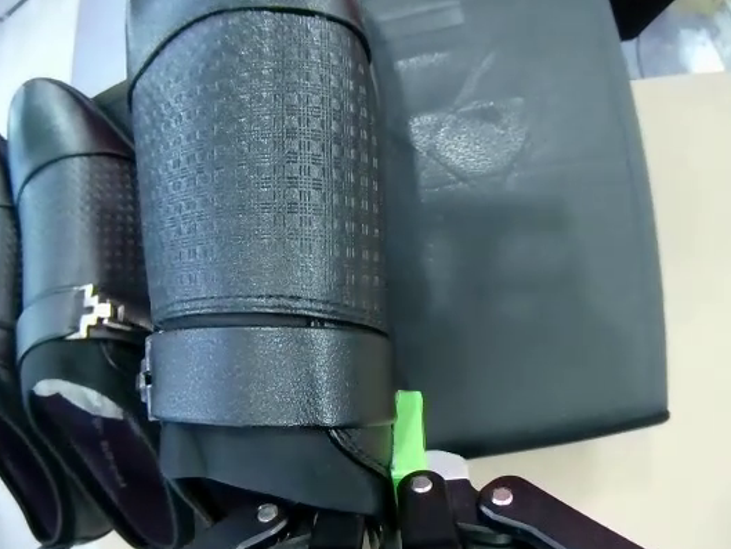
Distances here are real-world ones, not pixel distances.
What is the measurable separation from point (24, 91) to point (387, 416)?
10.82 inches

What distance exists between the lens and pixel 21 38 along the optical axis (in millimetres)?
1706

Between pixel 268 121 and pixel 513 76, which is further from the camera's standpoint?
pixel 513 76

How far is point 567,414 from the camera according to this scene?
24.3 centimetres

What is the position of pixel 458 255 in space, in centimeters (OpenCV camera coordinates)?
(4.5, -0.9, 24.0)

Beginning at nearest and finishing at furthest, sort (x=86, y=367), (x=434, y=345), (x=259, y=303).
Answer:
(x=259, y=303)
(x=86, y=367)
(x=434, y=345)

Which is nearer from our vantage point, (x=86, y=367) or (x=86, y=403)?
(x=86, y=367)

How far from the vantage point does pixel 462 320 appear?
24.5 cm

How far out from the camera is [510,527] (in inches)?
3.36

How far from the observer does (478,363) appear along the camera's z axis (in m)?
0.25

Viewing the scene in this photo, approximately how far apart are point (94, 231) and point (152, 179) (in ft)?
0.42

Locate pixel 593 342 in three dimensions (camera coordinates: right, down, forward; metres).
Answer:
(0.115, 0.034, 0.235)

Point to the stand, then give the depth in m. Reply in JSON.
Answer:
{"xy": [521, 224], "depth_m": 0.231}

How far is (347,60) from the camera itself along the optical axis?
4.42 inches

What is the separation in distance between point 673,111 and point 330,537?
34.6 centimetres

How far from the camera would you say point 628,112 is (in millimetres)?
209

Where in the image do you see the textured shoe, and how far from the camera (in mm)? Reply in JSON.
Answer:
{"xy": [260, 197], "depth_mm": 102}

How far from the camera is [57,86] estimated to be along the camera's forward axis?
234mm

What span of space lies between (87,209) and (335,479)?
18.8 cm
